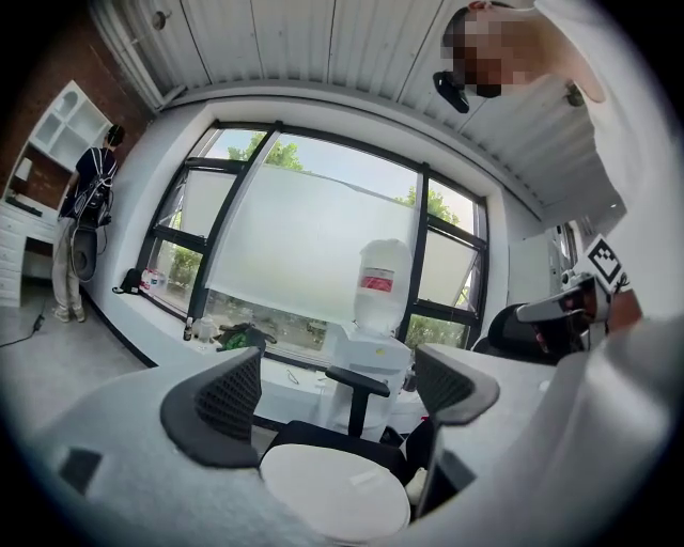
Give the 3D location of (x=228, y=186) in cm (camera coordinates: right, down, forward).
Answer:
(-113.0, -82.5, 130.5)

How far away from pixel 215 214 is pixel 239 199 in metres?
0.295

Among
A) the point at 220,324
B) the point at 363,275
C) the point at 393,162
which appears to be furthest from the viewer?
the point at 393,162

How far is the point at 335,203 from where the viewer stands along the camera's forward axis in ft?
4.628

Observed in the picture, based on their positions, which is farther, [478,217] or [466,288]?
[478,217]

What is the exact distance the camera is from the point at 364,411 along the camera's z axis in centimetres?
48.9

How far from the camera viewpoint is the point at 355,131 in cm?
139.3

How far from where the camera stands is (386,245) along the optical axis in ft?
2.464

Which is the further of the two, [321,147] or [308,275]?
[321,147]

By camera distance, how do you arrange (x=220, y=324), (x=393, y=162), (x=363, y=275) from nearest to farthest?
1. (x=363, y=275)
2. (x=220, y=324)
3. (x=393, y=162)

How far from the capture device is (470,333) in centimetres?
139.7

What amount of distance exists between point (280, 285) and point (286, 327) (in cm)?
35.0

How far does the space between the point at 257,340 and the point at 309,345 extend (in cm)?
43.6

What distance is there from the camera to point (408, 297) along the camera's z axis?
127.9cm

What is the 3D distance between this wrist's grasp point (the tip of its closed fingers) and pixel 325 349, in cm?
131.5

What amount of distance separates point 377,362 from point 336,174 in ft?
5.199

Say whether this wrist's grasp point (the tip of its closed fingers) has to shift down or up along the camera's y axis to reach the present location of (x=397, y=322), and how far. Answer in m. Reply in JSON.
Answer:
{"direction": "down", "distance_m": 0.197}

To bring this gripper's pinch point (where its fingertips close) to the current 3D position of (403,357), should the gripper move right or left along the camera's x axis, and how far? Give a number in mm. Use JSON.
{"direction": "right", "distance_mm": 265}

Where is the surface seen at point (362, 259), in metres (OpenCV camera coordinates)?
(0.106, -0.052, 0.815)

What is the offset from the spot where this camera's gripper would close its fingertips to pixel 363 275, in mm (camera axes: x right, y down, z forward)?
(99, -25, 668)

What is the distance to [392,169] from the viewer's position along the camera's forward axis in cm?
155.2

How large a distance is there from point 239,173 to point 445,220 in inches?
82.44

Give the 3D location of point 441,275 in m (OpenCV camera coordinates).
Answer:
(1.008, 0.059, 1.477)

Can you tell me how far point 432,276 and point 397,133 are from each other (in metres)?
1.477

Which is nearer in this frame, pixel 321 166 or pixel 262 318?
pixel 262 318

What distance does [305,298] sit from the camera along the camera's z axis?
1.276m

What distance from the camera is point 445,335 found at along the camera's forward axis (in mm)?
1412
